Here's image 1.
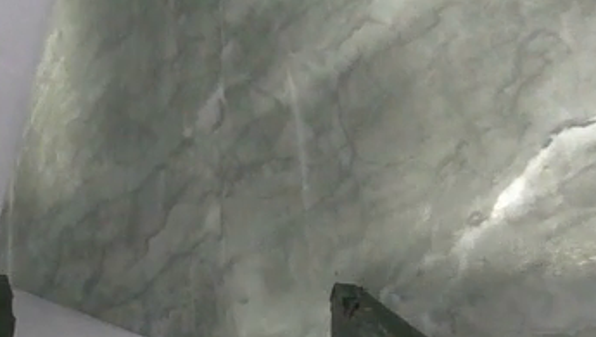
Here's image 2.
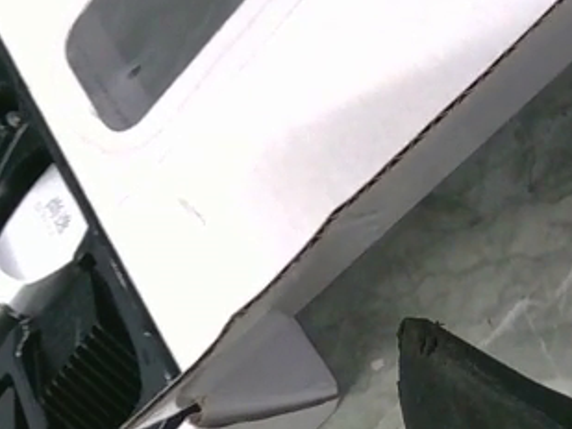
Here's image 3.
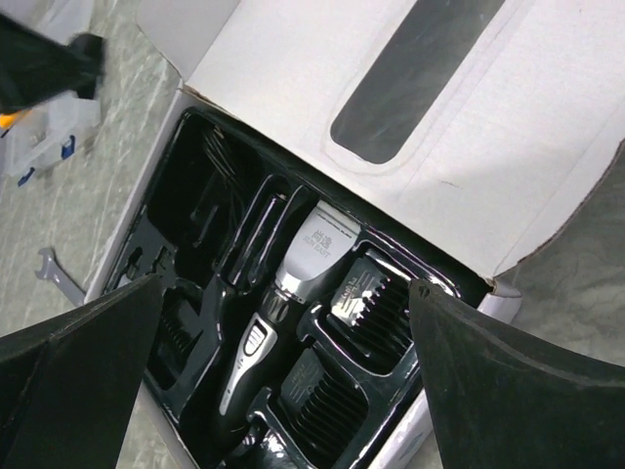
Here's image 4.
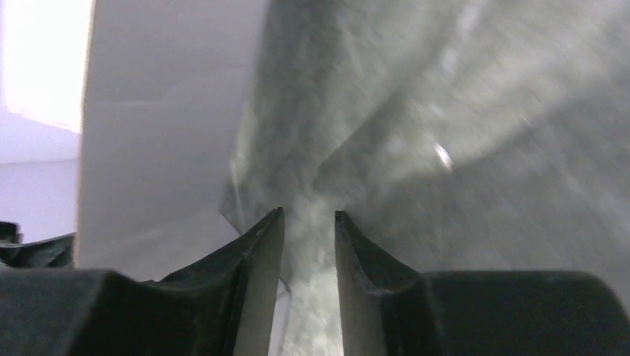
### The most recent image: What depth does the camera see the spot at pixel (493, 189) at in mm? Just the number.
101

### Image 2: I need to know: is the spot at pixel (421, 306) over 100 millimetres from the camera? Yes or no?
yes

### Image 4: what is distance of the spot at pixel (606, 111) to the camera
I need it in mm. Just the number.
79

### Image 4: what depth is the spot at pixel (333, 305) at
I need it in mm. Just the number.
170

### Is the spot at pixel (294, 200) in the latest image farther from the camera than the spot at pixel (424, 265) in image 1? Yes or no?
yes

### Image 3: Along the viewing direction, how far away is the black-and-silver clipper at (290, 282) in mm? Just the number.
247

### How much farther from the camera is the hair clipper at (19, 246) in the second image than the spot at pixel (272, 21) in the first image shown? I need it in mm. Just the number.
96

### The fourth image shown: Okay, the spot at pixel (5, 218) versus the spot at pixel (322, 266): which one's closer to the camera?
spot at pixel (322, 266)

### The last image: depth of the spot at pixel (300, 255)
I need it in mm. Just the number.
184

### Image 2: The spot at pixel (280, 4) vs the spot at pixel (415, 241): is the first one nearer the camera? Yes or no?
yes

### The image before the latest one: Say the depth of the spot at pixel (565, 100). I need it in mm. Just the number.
170

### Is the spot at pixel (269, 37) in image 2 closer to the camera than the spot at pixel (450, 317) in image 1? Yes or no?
no

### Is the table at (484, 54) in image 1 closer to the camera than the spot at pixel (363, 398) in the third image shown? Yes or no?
yes

